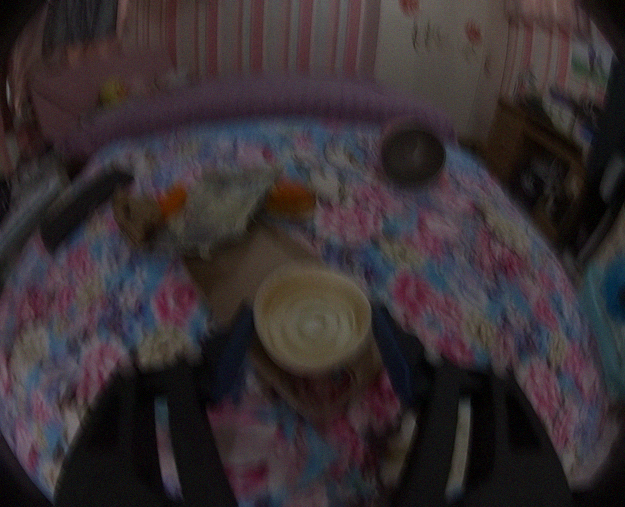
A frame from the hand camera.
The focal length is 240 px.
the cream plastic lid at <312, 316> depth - 12.2 cm
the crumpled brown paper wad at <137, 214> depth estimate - 15.3 cm
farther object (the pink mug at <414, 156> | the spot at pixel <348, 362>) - the pink mug at <414, 156>
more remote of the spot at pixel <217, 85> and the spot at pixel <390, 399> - the spot at pixel <217, 85>
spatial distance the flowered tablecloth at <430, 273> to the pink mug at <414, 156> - 16.0 cm
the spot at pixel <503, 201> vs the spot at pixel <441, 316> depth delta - 11.1 cm
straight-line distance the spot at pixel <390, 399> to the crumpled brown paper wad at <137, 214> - 21.4 cm
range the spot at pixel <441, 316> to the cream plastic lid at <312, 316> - 8.9 cm
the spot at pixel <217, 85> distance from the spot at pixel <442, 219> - 146.9 cm
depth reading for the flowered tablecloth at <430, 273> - 16.8 cm
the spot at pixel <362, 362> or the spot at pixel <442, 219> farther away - the spot at pixel <442, 219>
